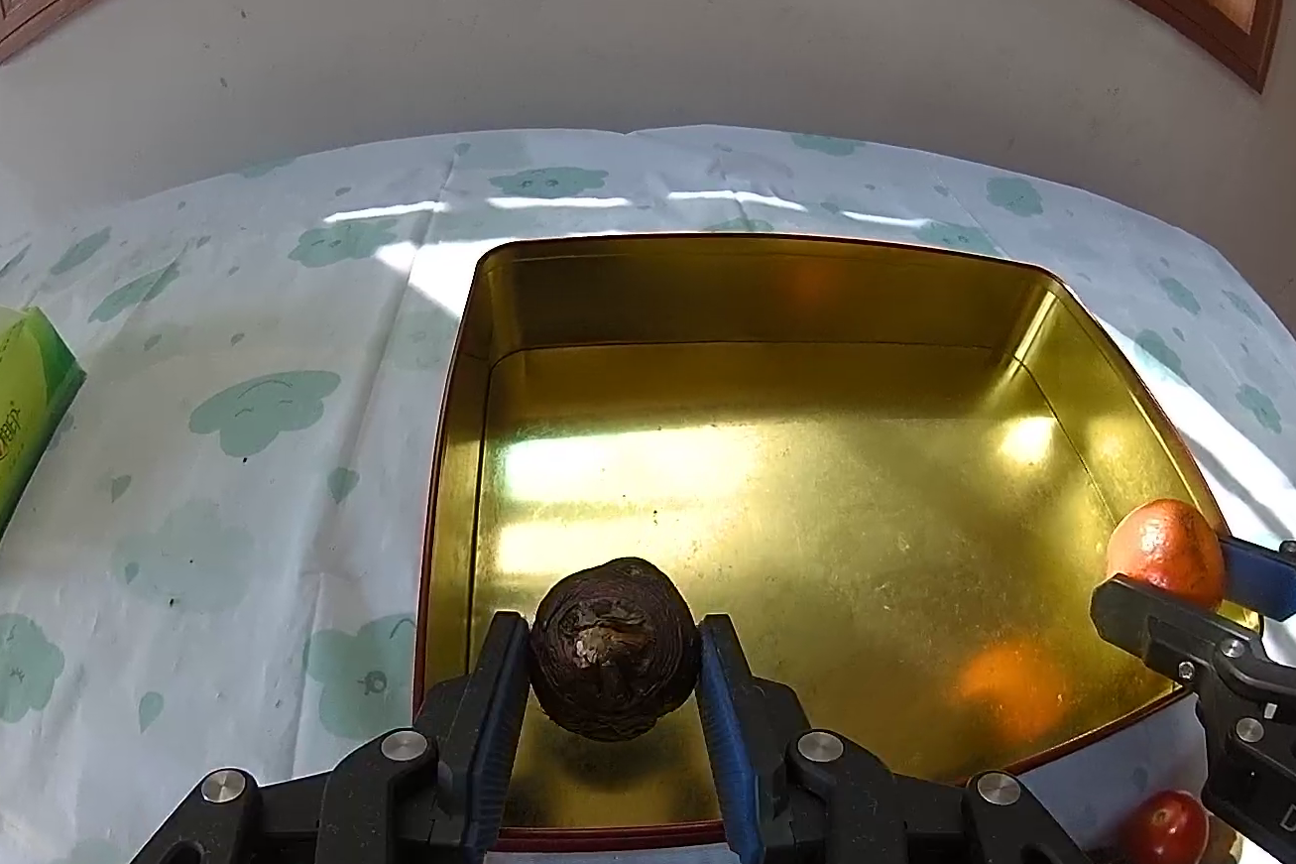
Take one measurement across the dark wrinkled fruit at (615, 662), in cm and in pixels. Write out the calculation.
True span: about 3.4 cm
Edges: (584, 570), (641, 735)
Span in the image = sqrt((641 - 584)^2 + (735 - 570)^2) = 175 px
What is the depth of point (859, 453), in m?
0.200
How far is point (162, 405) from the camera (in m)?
0.218
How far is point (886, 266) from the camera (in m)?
0.204
